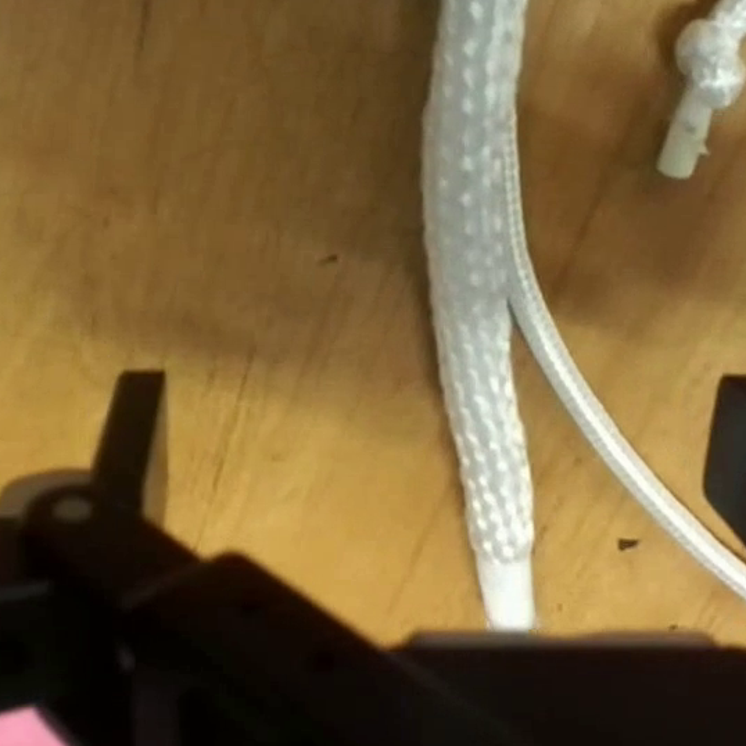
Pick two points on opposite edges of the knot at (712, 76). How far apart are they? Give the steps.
Physical span ≈ 1.5 cm
Edges: (704, 20), (717, 108)
Apparent span = sqrt((717 - 704)^2 + (108 - 20)^2) = 89 px
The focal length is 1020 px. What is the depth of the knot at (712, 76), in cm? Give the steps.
Depth = focal length * physical span / apparent span = 1020 * 1.5 / 89 = 17.2 cm
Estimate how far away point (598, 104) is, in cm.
17.9
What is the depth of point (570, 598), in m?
0.231
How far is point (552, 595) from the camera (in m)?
0.231
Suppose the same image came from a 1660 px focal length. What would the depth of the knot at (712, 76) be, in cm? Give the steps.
Depth = focal length * physical span / apparent span = 1660 * 1.5 / 89 = 28.0 cm
